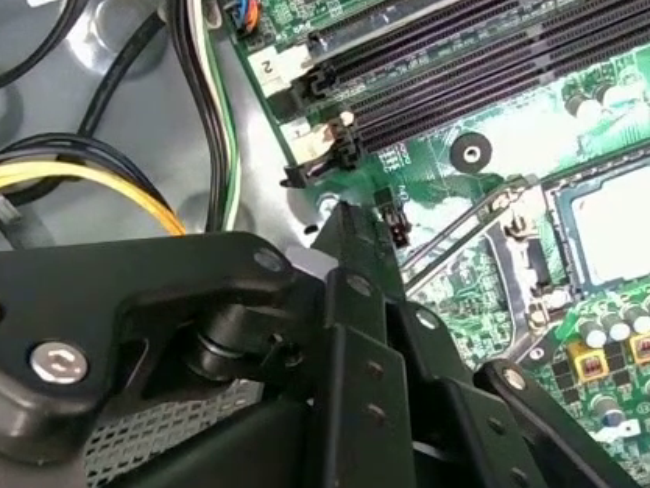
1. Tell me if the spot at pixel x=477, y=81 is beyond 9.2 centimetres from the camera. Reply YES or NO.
YES
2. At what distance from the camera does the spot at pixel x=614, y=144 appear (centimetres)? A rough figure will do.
Depth: 18 centimetres.
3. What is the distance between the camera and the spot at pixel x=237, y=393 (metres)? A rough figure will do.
It's roughly 0.11 metres from the lens.
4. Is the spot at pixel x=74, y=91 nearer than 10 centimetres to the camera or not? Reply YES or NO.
NO
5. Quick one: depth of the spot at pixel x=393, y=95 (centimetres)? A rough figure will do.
The depth is 17 centimetres.
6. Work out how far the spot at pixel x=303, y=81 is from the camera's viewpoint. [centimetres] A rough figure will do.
Close to 16 centimetres.
